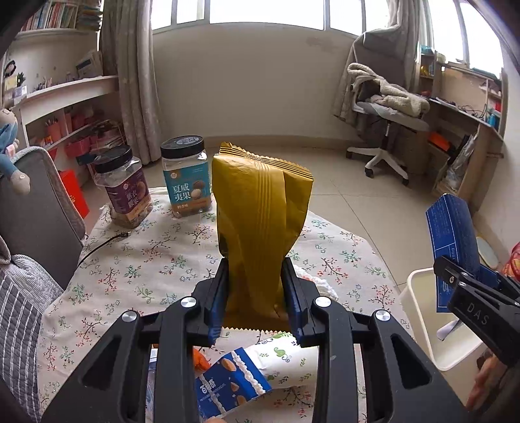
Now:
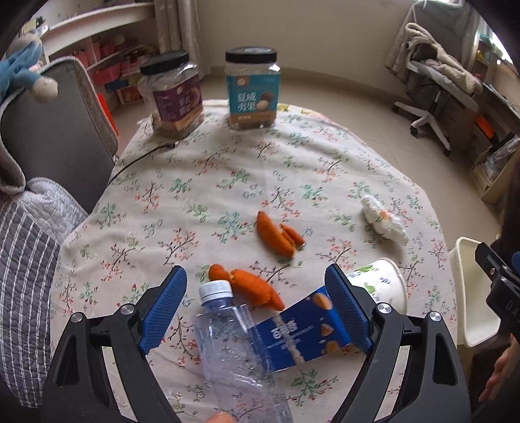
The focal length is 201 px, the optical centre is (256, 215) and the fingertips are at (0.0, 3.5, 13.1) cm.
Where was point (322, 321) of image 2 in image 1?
[230, 380]
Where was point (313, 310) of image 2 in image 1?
[223, 371]
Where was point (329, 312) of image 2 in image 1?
[234, 373]
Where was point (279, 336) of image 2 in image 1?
[206, 391]
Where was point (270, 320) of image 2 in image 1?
[198, 379]
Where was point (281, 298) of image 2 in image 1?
[209, 362]
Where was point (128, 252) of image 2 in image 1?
[95, 325]
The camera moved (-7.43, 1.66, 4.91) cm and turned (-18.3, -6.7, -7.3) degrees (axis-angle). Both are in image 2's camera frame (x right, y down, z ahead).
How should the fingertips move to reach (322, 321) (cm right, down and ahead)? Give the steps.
In image 1: (230, 380)
Lens distortion: too large to triangulate
Depth ≈ 13.8 cm
Right of the camera ≈ 5.3 cm
Down from the camera ≈ 8.4 cm
Offset = (right, down, depth) - fingertips = (5.3, 8.4, 13.8) - (0.0, 3.5, 13.1) = (5.3, 4.9, 0.7) cm
Between the fingers? no
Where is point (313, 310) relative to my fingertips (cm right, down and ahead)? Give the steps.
In image 1: (223, 371)
Lens distortion: too large to triangulate
Depth ≈ 14.5 cm
Right of the camera ≈ 4.7 cm
Down from the camera ≈ 7.7 cm
Offset = (right, down, depth) - fingertips = (4.7, 7.7, 14.5) - (0.0, 3.5, 13.1) = (4.7, 4.2, 1.4) cm
Between the fingers? no
